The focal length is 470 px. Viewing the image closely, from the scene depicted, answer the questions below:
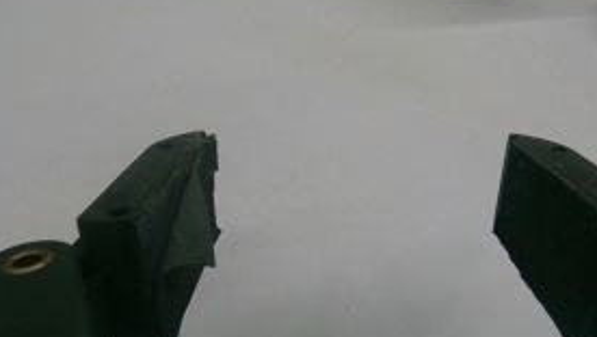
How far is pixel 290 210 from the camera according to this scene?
0.540ft

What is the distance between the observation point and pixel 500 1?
13.08 inches

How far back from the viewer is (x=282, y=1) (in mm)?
289

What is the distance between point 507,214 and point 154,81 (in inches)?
6.45

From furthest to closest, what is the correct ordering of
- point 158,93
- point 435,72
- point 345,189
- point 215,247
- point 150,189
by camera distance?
point 435,72 → point 158,93 → point 345,189 → point 215,247 → point 150,189

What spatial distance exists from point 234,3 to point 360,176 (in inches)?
5.97

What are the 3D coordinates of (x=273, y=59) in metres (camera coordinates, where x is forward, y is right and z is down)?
(0.238, -0.012, -0.054)

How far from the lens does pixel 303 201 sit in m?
0.169

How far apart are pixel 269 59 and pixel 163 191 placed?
0.541 ft

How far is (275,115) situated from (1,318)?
151mm

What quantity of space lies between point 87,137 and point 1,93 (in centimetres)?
4.5

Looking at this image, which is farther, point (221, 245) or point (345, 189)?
point (345, 189)

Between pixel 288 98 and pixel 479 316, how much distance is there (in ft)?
0.407

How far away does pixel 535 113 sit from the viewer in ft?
0.752

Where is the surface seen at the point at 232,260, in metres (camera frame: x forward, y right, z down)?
(0.147, -0.020, 0.029)

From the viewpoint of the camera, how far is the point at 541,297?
89mm

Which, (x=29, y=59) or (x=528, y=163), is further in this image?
(x=29, y=59)

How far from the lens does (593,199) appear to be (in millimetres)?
76

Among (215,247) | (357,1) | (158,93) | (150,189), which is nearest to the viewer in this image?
(150,189)

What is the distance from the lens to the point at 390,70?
244mm

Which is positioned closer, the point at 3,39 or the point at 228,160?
the point at 228,160

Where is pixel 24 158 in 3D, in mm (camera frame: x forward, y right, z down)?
(170, -95, -3)

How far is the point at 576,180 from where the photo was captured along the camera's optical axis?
3.23 inches
